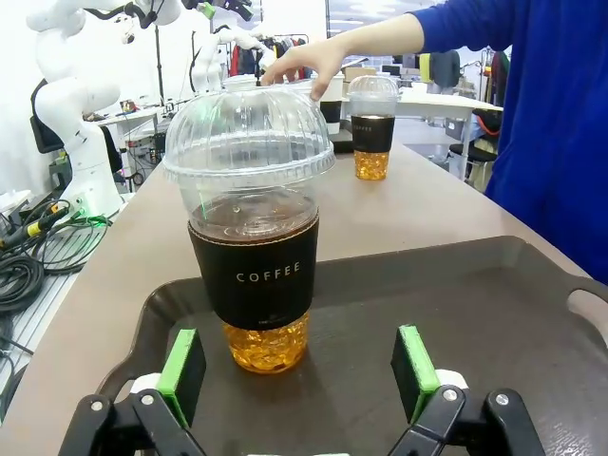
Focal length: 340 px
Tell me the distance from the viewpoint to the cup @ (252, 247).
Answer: Roughly 16 cm.
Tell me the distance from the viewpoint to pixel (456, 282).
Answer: Roughly 31 cm.
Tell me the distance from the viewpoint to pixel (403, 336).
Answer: Roughly 12 cm.
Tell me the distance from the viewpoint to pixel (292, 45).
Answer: Roughly 381 cm.
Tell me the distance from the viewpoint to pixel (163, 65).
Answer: Roughly 234 cm.
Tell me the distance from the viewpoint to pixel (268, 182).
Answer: Roughly 15 cm.
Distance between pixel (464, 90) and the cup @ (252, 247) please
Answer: I'd say 651 cm.
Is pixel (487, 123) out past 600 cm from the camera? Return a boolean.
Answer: False
